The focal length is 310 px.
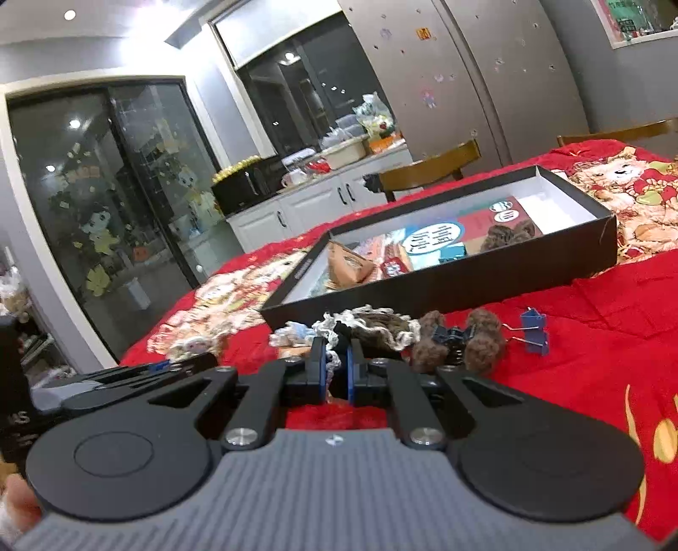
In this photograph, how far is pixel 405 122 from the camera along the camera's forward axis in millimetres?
1296

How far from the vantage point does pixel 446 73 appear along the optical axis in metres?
1.14

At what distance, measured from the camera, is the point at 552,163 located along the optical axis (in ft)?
1.40

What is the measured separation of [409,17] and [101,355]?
2.11 metres

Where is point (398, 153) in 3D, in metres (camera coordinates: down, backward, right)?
(-0.668, -1.719, 0.364)

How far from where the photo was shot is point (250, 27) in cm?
189.2

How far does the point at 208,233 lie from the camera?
2239mm

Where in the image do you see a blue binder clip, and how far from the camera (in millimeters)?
[535,330], 156 millimeters

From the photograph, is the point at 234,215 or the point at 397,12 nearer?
the point at 397,12

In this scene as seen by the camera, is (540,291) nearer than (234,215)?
Yes

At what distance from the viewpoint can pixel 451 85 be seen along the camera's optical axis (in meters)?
1.16

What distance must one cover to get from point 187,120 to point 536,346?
2.75 m

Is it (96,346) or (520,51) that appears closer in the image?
(520,51)

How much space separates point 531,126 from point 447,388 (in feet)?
4.94

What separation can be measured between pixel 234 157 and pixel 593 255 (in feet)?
8.61

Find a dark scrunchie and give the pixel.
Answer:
(373,324)

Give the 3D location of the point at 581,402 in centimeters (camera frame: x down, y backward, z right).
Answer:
(6.6, -11.1, 12.2)

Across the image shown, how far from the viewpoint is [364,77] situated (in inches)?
76.11

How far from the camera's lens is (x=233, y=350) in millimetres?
336
